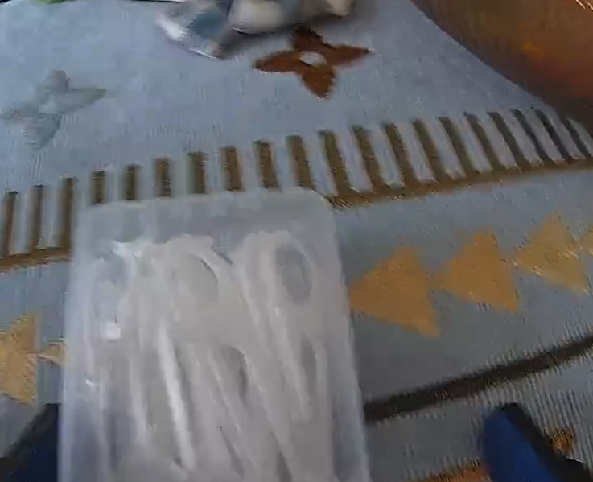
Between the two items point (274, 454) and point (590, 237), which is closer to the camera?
point (274, 454)

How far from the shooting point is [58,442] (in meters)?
0.093

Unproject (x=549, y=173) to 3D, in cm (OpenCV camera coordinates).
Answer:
(8.6, -2.4, 15.3)

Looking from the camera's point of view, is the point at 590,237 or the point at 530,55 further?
the point at 590,237

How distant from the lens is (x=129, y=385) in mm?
96

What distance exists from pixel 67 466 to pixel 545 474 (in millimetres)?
97

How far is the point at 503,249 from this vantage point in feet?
0.450

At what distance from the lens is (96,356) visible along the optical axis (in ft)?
0.327

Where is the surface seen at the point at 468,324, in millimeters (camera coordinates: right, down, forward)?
(46, 22, 125)

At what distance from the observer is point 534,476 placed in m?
0.082

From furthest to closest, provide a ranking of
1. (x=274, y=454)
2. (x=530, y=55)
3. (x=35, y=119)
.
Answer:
1. (x=35, y=119)
2. (x=530, y=55)
3. (x=274, y=454)

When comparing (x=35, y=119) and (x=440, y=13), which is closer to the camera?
(x=440, y=13)

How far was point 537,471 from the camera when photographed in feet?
0.266

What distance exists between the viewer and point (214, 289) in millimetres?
107

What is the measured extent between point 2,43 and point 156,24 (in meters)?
0.077

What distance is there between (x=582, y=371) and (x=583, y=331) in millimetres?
12

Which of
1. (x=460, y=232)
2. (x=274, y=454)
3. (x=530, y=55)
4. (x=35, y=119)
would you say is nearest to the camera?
(x=274, y=454)

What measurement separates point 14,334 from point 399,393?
0.104m

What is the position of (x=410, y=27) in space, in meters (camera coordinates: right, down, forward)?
(0.048, -0.089, 0.190)

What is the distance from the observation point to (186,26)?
0.578ft

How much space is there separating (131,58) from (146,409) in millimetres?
139

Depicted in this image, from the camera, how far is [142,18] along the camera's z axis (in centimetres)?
19.2
